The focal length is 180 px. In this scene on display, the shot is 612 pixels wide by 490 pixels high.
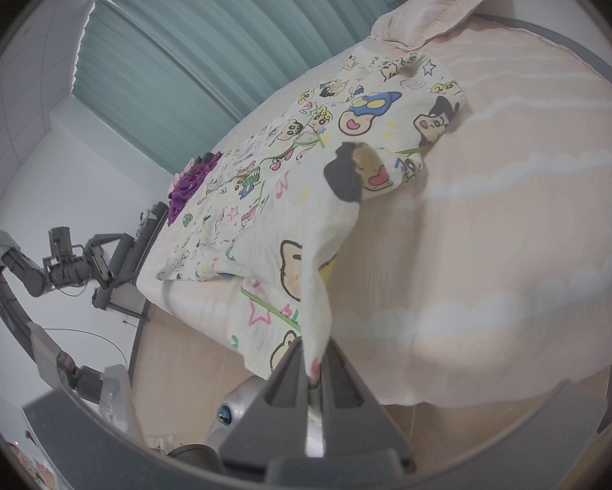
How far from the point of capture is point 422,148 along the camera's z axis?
11.7cm

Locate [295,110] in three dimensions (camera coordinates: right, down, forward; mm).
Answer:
(-26, -301, 350)

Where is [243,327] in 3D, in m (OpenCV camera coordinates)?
(-0.056, 0.073, 0.150)

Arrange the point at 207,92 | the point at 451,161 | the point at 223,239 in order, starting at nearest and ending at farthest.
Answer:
1. the point at 451,161
2. the point at 223,239
3. the point at 207,92

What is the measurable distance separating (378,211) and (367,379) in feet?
0.347

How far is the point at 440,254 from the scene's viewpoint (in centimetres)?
8.4

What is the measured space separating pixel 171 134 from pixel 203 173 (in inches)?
67.90

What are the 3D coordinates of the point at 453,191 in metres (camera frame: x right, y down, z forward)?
(0.095, -0.035, 0.094)

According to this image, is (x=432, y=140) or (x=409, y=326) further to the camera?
(x=432, y=140)

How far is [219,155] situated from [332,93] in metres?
0.689

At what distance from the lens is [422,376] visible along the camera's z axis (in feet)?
0.225

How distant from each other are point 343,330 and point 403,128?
14.7 cm

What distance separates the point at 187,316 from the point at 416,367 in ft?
1.000

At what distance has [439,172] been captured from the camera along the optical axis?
0.344 ft

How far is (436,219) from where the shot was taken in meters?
0.094

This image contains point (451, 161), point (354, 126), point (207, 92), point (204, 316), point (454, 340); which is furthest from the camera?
point (207, 92)

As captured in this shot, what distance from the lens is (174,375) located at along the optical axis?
928mm

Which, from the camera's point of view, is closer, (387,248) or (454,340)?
(454,340)

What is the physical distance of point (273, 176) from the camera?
0.788 ft

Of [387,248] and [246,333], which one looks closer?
[387,248]

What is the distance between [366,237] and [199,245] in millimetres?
275

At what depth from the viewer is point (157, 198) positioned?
2146 millimetres

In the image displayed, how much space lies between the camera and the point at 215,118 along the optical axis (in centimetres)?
150.2
